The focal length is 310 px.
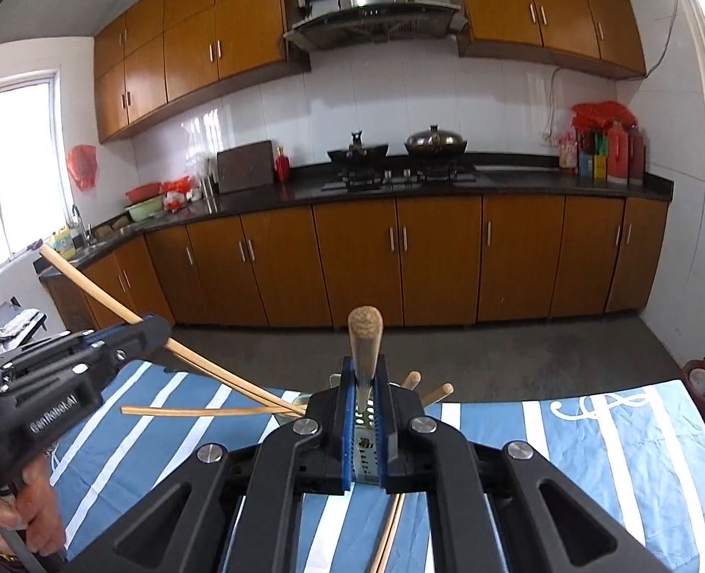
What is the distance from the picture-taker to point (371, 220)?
136.0cm

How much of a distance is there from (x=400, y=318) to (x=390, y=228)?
0.48 metres

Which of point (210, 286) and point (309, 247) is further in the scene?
point (210, 286)

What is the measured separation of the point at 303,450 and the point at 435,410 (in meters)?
0.41

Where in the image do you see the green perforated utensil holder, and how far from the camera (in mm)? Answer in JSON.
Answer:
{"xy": [365, 429], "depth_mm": 273}

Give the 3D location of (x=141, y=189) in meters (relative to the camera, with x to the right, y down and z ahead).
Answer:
(-1.509, -0.686, 1.756)

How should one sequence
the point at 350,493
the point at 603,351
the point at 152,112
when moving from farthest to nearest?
1. the point at 152,112
2. the point at 603,351
3. the point at 350,493

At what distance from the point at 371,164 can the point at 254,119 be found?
36.48 inches

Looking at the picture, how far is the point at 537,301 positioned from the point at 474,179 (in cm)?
70.2

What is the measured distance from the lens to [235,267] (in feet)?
5.26

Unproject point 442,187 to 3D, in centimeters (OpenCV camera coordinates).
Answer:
(38.1, -42.4, 124.3)

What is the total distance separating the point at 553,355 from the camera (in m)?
1.26

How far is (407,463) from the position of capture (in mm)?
69

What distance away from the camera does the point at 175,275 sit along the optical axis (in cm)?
171.5

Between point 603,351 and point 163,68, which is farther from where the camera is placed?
point 163,68

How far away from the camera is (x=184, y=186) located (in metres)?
1.93

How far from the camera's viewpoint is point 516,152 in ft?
5.12

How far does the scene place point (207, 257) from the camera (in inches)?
63.24
